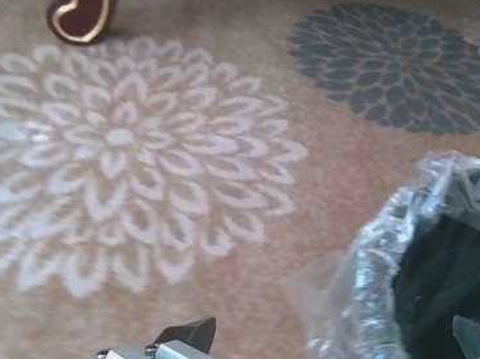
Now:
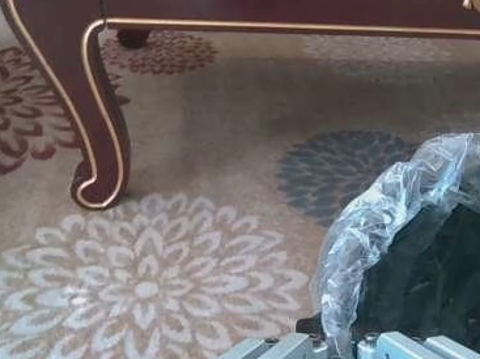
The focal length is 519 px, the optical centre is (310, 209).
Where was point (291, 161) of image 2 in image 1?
[309, 26]
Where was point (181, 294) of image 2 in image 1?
[158, 147]
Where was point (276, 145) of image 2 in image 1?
[295, 7]
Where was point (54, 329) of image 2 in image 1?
[5, 164]
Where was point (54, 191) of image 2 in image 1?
[29, 16]
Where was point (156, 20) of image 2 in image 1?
out of view
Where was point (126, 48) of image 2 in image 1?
out of view
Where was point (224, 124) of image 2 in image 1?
out of view
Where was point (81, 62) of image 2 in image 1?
out of view
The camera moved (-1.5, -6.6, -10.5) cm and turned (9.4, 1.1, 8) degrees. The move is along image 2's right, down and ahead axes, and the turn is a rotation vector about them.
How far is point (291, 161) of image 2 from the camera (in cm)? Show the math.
Match in image 1: (309, 26)
Lens distortion: small
Corrected for the turn = (309, 26) rotated by (-9.4, -1.1, -8) degrees = (281, 119)
Parallax in y = 119 - 161 = -42 px
Pixels from centre = 119 - 209 = -90 px
Depth = (focal length × move down - pixels from centre × move ahead) / parallax = (519 × (-6.6) - (-90) × (-10.5)) / (-42) = (-3425.4 - 945) / (-42) = -4370.4 / (-42) = 104.1 cm
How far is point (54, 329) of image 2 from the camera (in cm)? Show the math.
Match in image 1: (5, 164)
Lens distortion: small
Corrected for the turn = (5, 164) rotated by (-9.4, -1.1, -8) degrees = (-8, 293)
Parallax in x = -8 - 54 = -62 px
Pixels from centre = -8 - 310 = -318 px
Depth = (focal length × move right - pixels from centre × move ahead) / parallax = (519 × (-1.5) - (-318) × (-10.5)) / (-62) = (-778.5 - 3339) / (-62) = -4117.5 / (-62) = 66.4 cm
